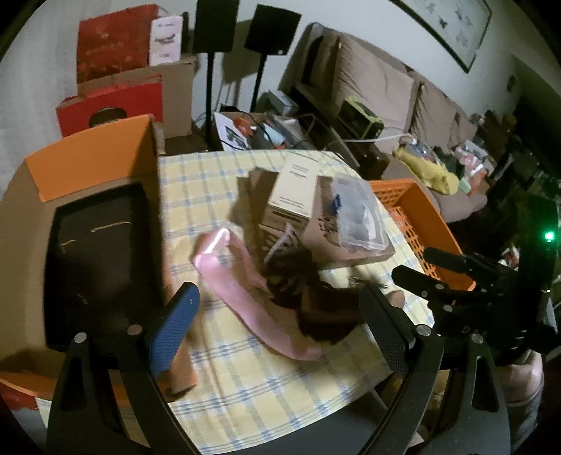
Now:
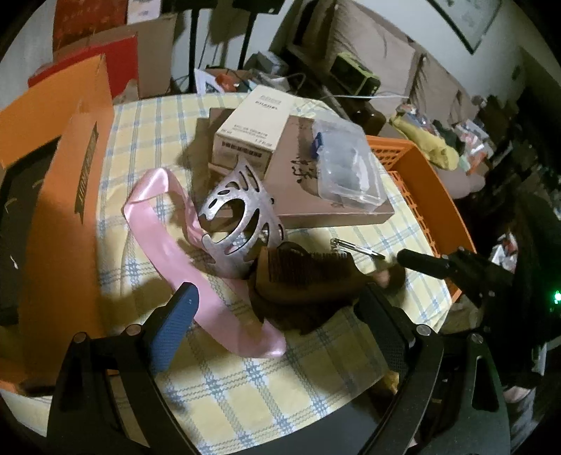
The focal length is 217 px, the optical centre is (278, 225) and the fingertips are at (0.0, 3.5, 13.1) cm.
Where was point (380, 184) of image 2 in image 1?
[384, 232]
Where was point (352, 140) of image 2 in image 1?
[362, 196]
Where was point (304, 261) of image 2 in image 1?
[332, 294]
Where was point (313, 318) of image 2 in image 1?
[339, 333]
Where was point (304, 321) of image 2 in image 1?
[334, 335]
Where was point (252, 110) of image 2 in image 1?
[289, 181]
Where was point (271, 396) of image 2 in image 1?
[313, 388]
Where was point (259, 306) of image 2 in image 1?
[303, 326]
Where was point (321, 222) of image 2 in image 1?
[341, 264]
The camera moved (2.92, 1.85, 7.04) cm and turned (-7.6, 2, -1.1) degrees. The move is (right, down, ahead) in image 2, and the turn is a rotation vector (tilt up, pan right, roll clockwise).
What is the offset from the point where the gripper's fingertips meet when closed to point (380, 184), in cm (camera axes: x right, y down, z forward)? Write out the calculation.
Match in image 1: (384, 232)
Lens distortion: too large to triangulate
Depth by eye ≈ 19.4 cm
Right of the camera ≈ 10.1 cm
Down from the camera ≈ -4.1 cm
From the fingertips = (right, down, depth) − fingertips = (10.1, -4.1, 19.4) − (0.0, 3.5, 13.1) = (10.1, -7.6, 6.3) cm
Between the fingers? no
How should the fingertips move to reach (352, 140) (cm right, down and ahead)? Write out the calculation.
Match in image 1: (362, 196)
Lens distortion: too large to triangulate
Depth by eye ≈ 22.0 cm
Right of the camera ≈ 8.3 cm
Down from the camera ≈ -9.6 cm
From the fingertips = (right, down, depth) − fingertips = (8.3, -9.6, 22.0) − (0.0, 3.5, 13.1) = (8.3, -13.1, 8.9) cm
Between the fingers? no
